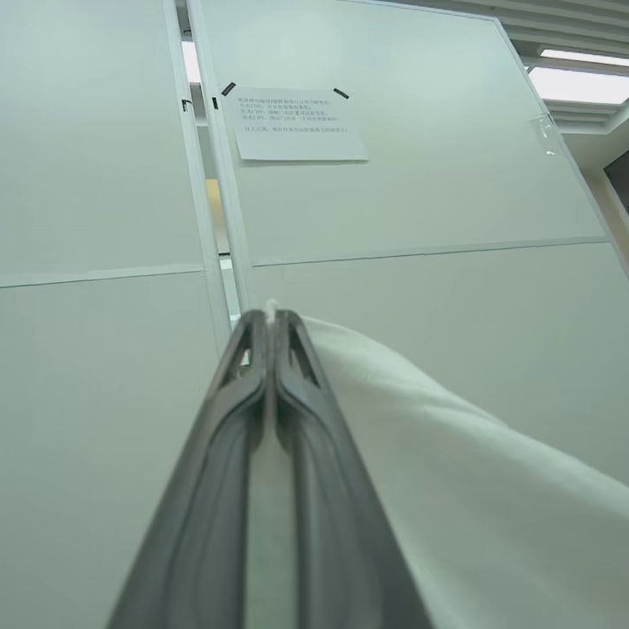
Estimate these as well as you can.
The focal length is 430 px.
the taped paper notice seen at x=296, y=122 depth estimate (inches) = 31.1
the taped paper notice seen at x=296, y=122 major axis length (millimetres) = 249
